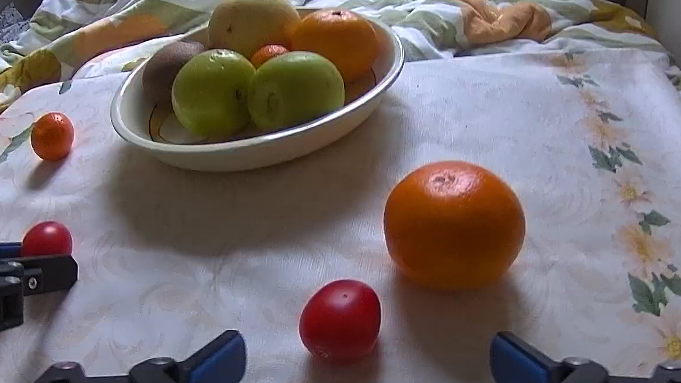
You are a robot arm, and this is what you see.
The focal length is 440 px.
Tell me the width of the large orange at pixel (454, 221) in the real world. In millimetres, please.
57 millimetres, roughly.
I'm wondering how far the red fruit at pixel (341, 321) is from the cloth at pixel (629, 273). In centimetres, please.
Straight line: 14.0 centimetres.
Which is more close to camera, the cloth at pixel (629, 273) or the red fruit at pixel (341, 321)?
The red fruit, I think.
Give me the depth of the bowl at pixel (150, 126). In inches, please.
Estimated at 10.4 inches.
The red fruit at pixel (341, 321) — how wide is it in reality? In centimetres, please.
I'd say 2.9 centimetres.
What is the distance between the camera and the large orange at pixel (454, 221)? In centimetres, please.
Estimated at 15.8 centimetres.
